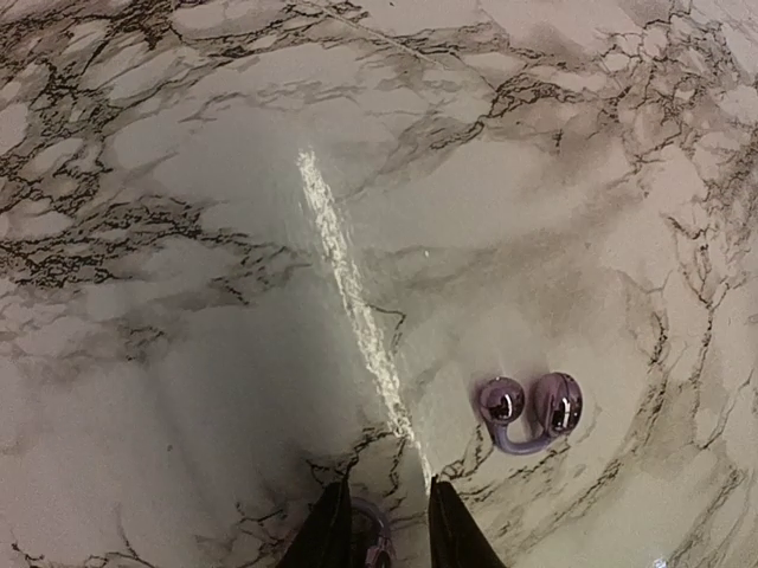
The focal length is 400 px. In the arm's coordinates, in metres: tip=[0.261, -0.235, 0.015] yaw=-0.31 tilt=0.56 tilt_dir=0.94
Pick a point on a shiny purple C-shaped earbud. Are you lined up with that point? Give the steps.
Shiny purple C-shaped earbud: at (557, 397)
Spot straight below the gripper: (383, 487)
Offset right in the picture ≈ 0.045 m
Offset up in the picture ≈ 0.025 m
Picture right, in the arm's axes = (cos(yaw), sin(yaw)) = (cos(-0.31), sin(-0.31)) = (0.952, -0.305)
Picture up, in the arm's axes = (-sin(yaw), cos(yaw)) = (0.305, 0.952)
Move = offset right × picture right + offset up × picture up = 0.045 × (0.952, -0.305) + 0.025 × (0.305, 0.952) = (0.050, 0.010) m
Target = tip + move = (0.261, -0.235) + (0.050, 0.010) = (0.311, -0.225) m
Distance to move = √(0.050² + 0.010²) = 0.051 m
Lined up (within 0.02 m)? 0.051 ≥ 0.02, so no
